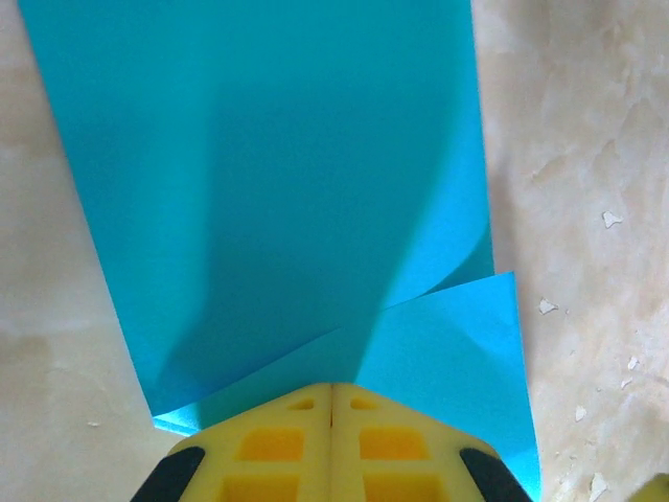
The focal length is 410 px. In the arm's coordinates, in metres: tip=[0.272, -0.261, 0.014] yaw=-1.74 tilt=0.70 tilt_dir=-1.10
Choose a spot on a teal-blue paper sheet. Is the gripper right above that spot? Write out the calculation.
Teal-blue paper sheet: at (277, 161)
Going straight down, the gripper lands at: (327, 402)
Offset right in the picture ~ -0.014 m
Offset up in the picture ~ 0.053 m
Picture right, in the arm's axes = (cos(yaw), sin(yaw)) = (cos(-1.74), sin(-1.74)) = (-0.168, -0.986)
Picture up, in the arm's axes = (-sin(yaw), cos(yaw)) = (0.986, -0.168)
Move = offset right * picture right + offset up * picture up = -0.014 * (-0.168, -0.986) + 0.053 * (0.986, -0.168) = (0.055, 0.005) m
Goal = tip + move = (0.272, -0.261) + (0.055, 0.005) = (0.327, -0.256) m
Distance to move = sqrt(0.055**2 + 0.005**2) = 0.055 m
Lined up (within 0.02 m)? 0.055 >= 0.02, so no
